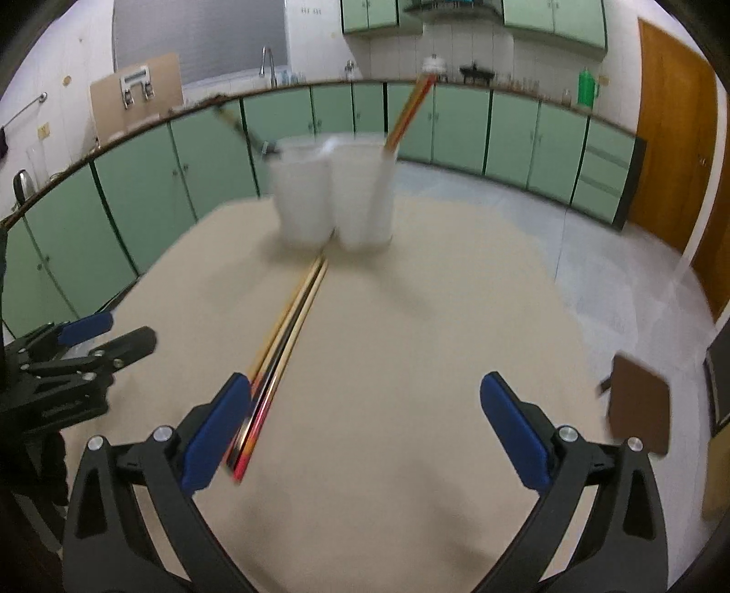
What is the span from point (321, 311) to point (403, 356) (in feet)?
0.299

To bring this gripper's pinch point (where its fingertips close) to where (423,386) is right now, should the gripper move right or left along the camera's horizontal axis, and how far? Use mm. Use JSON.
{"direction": "right", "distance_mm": 42}

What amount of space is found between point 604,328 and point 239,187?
1.975 m

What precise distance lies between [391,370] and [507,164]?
83.77 inches

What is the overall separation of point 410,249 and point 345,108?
1946 mm

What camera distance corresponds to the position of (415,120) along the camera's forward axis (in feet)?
6.501

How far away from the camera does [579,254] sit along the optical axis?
3.930 ft

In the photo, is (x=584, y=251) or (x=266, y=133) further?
(x=266, y=133)

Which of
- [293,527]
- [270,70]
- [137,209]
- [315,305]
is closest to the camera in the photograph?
[293,527]

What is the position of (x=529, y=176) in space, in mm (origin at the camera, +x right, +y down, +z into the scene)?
(1203, -905, 1674)

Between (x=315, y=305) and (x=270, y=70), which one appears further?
(x=270, y=70)

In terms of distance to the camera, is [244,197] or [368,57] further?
[368,57]

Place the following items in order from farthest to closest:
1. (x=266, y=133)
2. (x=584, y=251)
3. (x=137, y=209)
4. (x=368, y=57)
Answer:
1. (x=368, y=57)
2. (x=266, y=133)
3. (x=584, y=251)
4. (x=137, y=209)

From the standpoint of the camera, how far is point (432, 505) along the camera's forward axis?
13.7 centimetres

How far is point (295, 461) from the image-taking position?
162 millimetres

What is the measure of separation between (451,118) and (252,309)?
7.264 feet

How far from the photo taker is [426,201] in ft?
1.416

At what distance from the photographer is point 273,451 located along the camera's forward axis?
0.547 ft

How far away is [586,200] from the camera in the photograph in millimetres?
1456

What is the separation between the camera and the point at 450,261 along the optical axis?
316 millimetres

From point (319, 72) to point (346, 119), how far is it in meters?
0.761

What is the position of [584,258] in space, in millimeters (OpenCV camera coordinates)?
(1184, -218, 1171)

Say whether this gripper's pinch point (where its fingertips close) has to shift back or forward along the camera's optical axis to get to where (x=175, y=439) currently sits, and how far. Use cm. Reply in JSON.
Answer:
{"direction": "back", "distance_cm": 7.0}

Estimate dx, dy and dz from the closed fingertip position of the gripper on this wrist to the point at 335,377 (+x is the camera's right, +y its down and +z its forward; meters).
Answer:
(-0.026, 0.026, 0.083)

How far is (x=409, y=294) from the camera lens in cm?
27.8

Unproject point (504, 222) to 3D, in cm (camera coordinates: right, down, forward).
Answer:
(21.4, -11.8, 38.5)

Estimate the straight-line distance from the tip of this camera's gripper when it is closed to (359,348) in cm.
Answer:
10.3
